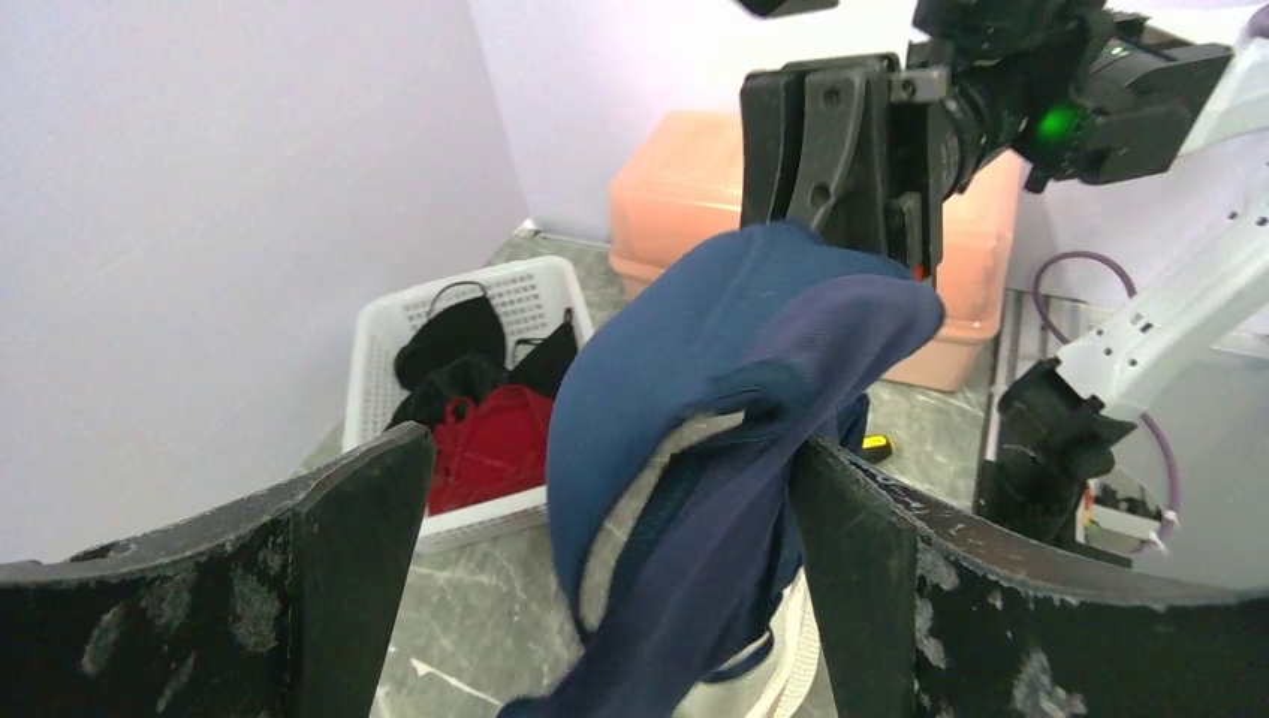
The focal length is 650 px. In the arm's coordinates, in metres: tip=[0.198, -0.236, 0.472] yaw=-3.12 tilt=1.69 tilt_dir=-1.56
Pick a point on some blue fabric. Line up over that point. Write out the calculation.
Blue fabric: pixel (747, 358)
Going straight down, the gripper lands: below the image
Error right in the image: about 0.032 m
Error up in the image: about -0.003 m
Image right, in the arm's axes = (cos(yaw), sin(yaw)) = (cos(-3.12), sin(-3.12)) = (-1.000, -0.022)
Image up, in the arm's axes = (-sin(yaw), cos(yaw)) = (0.022, -1.000)
Move = error right * image right + error up * image up = 0.032 * (-1.000, -0.022) + (-0.003) * (0.022, -1.000) = (-0.032, 0.002) m
New position = tip + move = (0.198, -0.236) + (-0.032, 0.002) = (0.166, -0.234) m
Length of the move = sqrt((-0.032)^2 + 0.002^2) = 0.032 m
Lined up already (within 0.02 m)? 0.032 >= 0.02, so no
